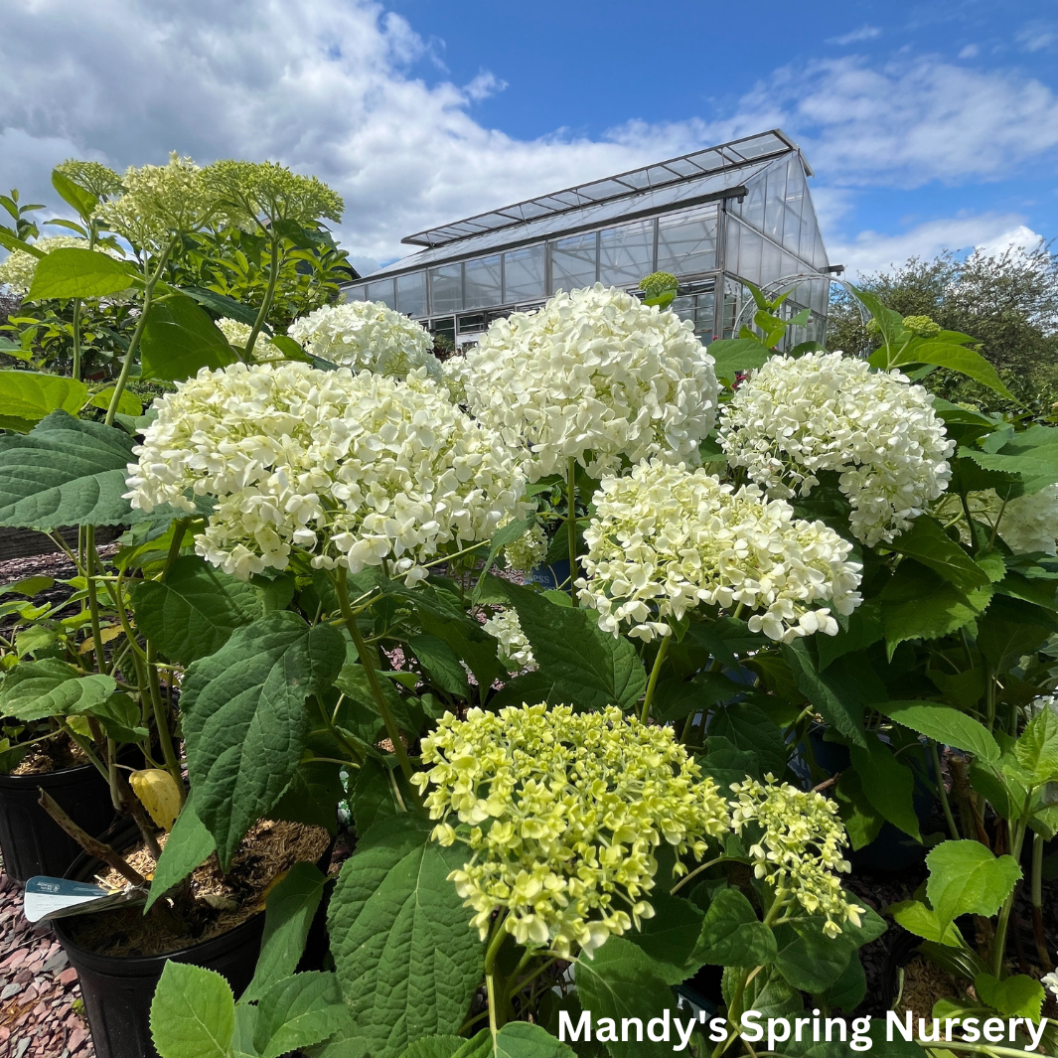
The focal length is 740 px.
* **the lime green hydrangea flower near (565, 816) depth from viewpoint:** 32 cm
* **the large green leaf near (252, 718) depth from viewpoint:** 39 cm
* **the spot at pixel (210, 791) depth (from camera):** 38 cm
* **depth to the white hydrangea flower near (324, 469):** 41 cm
* **distance from camera to the plant label tag near (71, 898):** 52 cm
